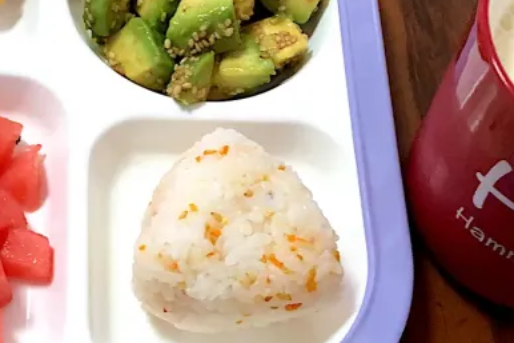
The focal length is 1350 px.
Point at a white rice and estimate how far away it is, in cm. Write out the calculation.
Position in the image: (235, 242)
Endpoints: (144, 215), (341, 271)
Size in pixels = sqrt((341 - 144)^2 + (271 - 215)^2) = 205 px
Physical size ≈ 5.5 cm
Depth = focal length * physical size / size in pixels = 1350 * 5.5 / 205 = 36.2 cm
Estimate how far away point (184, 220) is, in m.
0.362
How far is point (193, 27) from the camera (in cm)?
40.1
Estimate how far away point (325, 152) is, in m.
0.410
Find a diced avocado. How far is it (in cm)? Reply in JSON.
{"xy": [201, 18], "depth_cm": 40.0}
